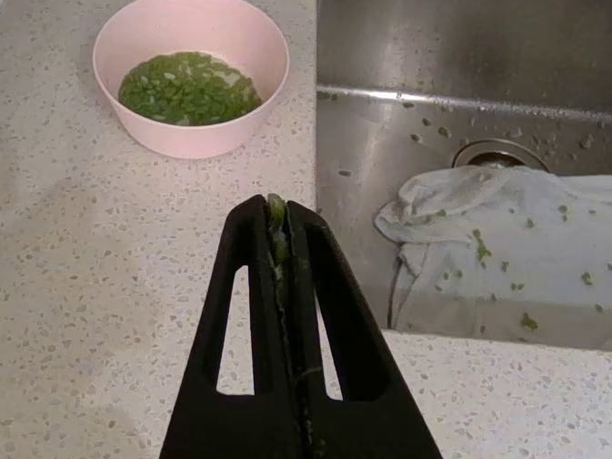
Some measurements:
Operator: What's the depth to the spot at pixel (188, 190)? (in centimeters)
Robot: 34.6 centimetres
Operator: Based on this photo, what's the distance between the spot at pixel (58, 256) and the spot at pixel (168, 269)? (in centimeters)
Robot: 6.2 centimetres
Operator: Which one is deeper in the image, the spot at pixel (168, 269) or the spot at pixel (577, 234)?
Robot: the spot at pixel (577, 234)
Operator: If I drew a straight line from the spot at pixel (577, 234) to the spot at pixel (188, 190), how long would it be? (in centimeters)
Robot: 41.7 centimetres
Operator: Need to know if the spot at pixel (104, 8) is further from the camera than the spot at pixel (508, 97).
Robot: no
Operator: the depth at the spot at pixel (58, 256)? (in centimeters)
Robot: 31.1 centimetres
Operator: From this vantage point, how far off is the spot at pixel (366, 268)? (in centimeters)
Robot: 56.8 centimetres
